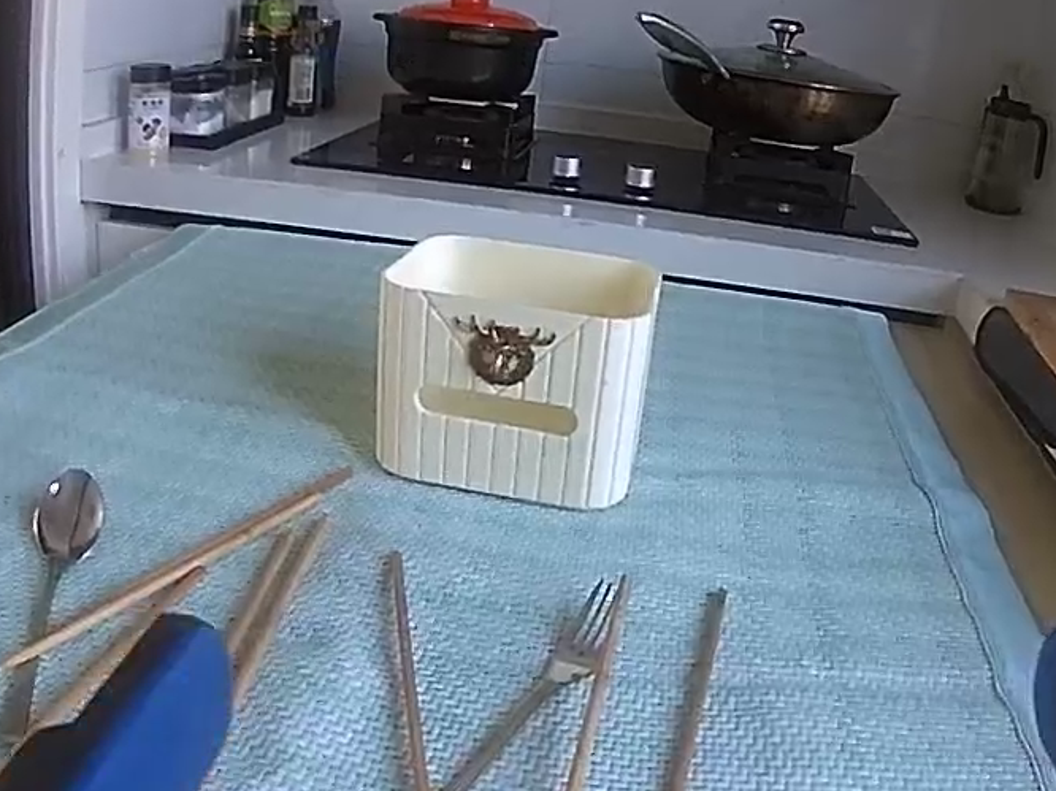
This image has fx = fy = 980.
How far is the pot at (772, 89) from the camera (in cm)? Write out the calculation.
True span ≈ 30.4 cm
Opposite edges: (661, 63), (897, 98)
Apparent span = √((897 − 661)² + (98 − 63)²) = 239 px
Distance = focal length × true span ÷ apparent span = 980 × 30.4 ÷ 239 = 124.7 cm
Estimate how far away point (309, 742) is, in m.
0.369
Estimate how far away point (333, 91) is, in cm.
153.4
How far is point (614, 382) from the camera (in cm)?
56.3
